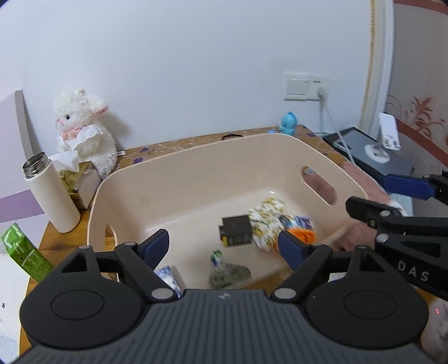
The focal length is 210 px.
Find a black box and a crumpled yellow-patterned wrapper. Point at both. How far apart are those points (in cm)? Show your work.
Black box: at (235, 231), depth ≈ 27.8 cm
Crumpled yellow-patterned wrapper: at (265, 221), depth ≈ 28.9 cm
Gap in the image plane ≈ 4.4 cm
Depth gap = 28.9 - 27.8 = 1.1 cm
Total distance = √(gap in the image plane² + depth gap²) = √(4.4² + 1.1²) = 4.5 cm
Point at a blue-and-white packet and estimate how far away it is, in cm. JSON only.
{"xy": [298, 223], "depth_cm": 28.6}
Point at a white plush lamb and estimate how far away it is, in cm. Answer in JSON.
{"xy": [84, 132], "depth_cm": 37.5}
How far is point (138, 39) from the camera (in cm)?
38.5
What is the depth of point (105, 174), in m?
0.436
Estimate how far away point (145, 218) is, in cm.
30.8
